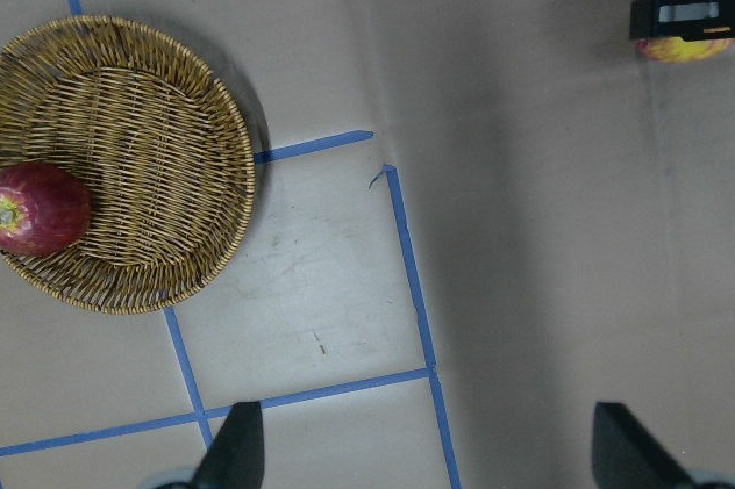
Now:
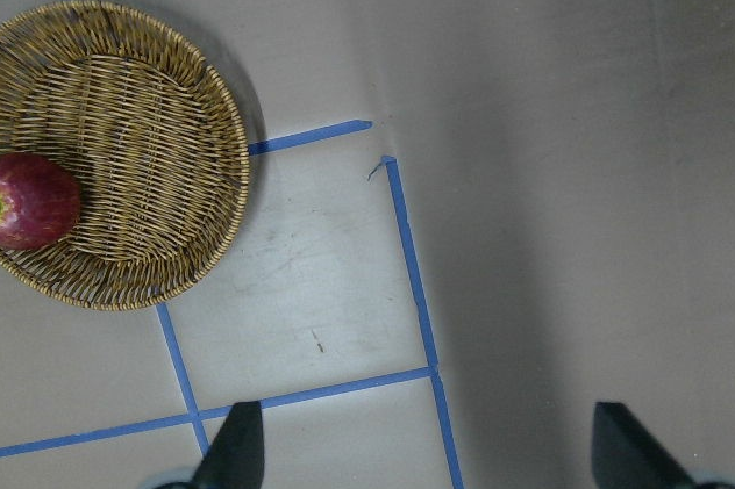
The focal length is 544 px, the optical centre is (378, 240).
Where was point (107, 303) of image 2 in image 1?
[117, 307]
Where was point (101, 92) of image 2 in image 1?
[110, 102]
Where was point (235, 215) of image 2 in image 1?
[241, 222]
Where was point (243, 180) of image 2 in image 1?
[249, 189]
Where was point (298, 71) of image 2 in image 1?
[301, 83]
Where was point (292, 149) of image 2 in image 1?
[295, 158]
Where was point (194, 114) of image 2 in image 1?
[201, 124]
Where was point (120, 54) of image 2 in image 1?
[129, 66]
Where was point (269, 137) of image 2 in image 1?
[273, 147]
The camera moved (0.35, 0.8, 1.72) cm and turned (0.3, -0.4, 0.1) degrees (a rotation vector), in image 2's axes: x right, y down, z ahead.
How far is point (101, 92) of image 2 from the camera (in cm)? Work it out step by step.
Same point in image 1: (110, 102)
Lens distortion: small
Without the rotation = (110, 102) rotated by (-0.3, 0.4, -0.1) degrees = (115, 106)
Parallax in x = 115 - 101 = 14 px
Pixels from centre = 115 - 378 = -263 px
Depth = (focal length * move right - pixels from centre * move ahead) / parallax = (544 * 0.35 - (-263) * 1.72) / 14 = (190.4 - (-452.36)) / 14 = 642.76 / 14 = 45.9 cm
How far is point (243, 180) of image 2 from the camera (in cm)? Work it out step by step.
Same point in image 1: (249, 189)
Lens distortion: small
Without the rotation = (249, 189) rotated by (-0.3, 0.4, -0.1) degrees = (253, 192)
Parallax in y = 192 - 180 = 12 px
Pixels from centre = 192 - 240 = -48 px
Depth = (focal length * move down - pixels from centre * move ahead) / parallax = (544 * 0.8 - (-48) * 1.72) / 12 = (435.2 - (-82.56)) / 12 = 517.76 / 12 = 43.1 cm
